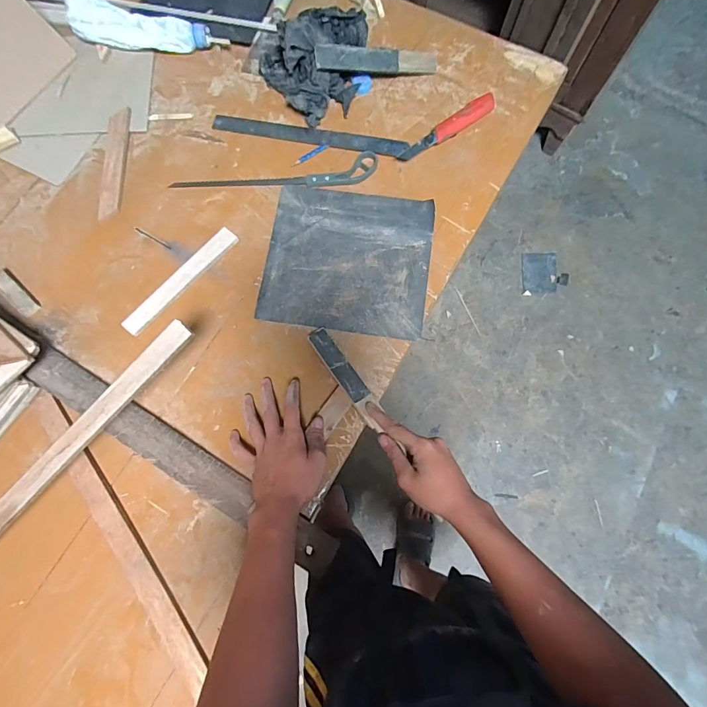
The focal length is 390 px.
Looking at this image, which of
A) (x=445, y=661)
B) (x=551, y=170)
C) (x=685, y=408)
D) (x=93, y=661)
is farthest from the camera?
(x=551, y=170)

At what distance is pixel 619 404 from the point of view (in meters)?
1.303

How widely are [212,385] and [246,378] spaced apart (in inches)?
1.90

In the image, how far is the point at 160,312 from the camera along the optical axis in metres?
0.563

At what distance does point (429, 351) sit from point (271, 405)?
94.3 cm

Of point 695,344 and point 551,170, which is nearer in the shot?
point 695,344

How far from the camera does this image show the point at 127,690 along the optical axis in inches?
17.81

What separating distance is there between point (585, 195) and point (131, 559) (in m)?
1.759

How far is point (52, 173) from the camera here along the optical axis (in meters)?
0.626

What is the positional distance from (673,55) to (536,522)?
189.7 cm

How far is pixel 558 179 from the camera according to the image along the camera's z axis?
4.956 feet

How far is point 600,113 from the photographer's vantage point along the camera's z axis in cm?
154.0

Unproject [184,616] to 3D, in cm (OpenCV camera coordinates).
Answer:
(-20.8, 32.4, 47.0)

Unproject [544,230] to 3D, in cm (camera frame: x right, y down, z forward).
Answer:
(71.1, -45.6, 144.2)

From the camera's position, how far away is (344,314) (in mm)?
565

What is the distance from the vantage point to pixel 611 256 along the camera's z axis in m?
1.431

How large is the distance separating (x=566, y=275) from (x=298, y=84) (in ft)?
3.899

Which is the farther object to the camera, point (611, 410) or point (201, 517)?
point (611, 410)

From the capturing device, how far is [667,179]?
1.484 m

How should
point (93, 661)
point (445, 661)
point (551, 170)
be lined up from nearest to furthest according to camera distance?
point (445, 661) → point (93, 661) → point (551, 170)

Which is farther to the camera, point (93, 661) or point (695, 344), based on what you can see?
point (695, 344)

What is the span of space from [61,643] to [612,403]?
1505 millimetres

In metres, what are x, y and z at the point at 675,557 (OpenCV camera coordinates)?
(0.999, 0.633, 1.185)
